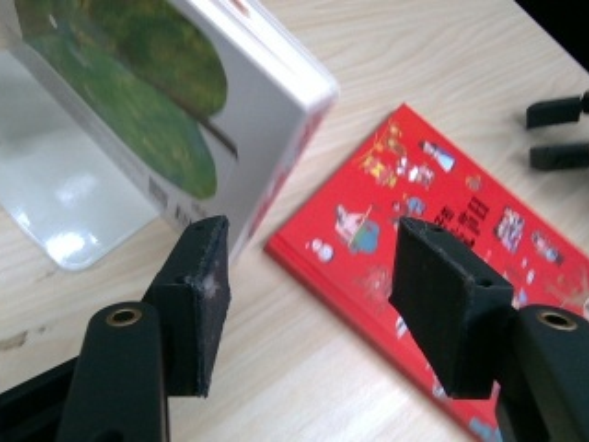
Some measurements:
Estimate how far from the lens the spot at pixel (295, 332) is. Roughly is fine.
21 cm

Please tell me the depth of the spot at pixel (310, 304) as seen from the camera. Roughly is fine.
22 cm

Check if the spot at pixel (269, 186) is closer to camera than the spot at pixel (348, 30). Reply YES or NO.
YES

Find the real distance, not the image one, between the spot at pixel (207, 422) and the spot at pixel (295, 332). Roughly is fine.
6 cm

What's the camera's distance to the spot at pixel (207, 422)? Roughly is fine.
17 cm

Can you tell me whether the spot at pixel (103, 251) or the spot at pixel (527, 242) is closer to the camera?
the spot at pixel (103, 251)

